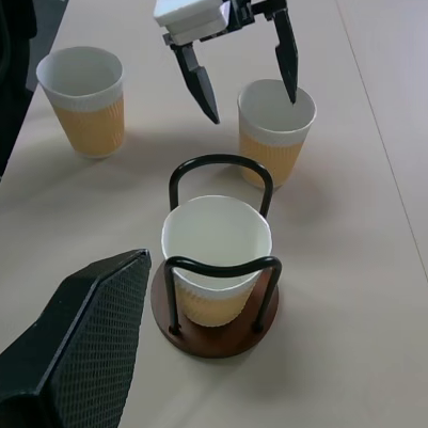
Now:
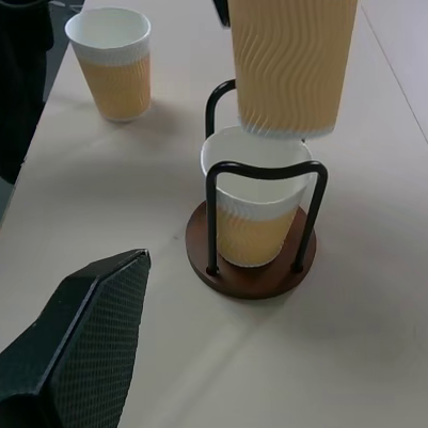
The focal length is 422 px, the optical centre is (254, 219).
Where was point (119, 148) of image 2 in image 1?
[90, 189]
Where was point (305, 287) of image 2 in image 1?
[265, 345]
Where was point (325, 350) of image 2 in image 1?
[279, 411]
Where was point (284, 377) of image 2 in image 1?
out of view
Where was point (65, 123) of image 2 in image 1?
[37, 158]
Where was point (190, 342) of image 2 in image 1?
[150, 400]
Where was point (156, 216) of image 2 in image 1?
hidden
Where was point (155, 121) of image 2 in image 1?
[128, 158]
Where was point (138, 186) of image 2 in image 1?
[108, 231]
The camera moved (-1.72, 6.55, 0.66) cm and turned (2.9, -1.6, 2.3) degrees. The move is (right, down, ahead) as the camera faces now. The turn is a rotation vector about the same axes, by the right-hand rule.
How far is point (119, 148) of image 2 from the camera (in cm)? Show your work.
Match in image 1: (90, 189)
Lens distortion: small
With the camera's turn undone = (90, 189) rotated by (-2.9, 1.6, -2.3) degrees = (103, 217)
Parallax in y = 217 - 148 = 69 px
Pixels from centre = 217 - 219 = -2 px
Depth = (focal length * move down - pixels from centre * move ahead) / parallax = (422 * 6.55 - (-2) * 0.66) / 69 = (2764.1 - (-1.32)) / 69 = 2765.42 / 69 = 40.1 cm
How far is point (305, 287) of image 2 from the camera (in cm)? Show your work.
Match in image 1: (265, 345)
Lens distortion: small
With the camera's turn undone = (265, 345) rotated by (-2.9, 1.6, -2.3) degrees = (283, 368)
Parallax in y = 368 - 287 = 81 px
Pixels from centre = 368 - 219 = 149 px
Depth = (focal length * move down - pixels from centre * move ahead) / parallax = (422 * 6.55 - 149 * 0.66) / 81 = (2764.1 - 98.34) / 81 = 2665.76 / 81 = 32.9 cm
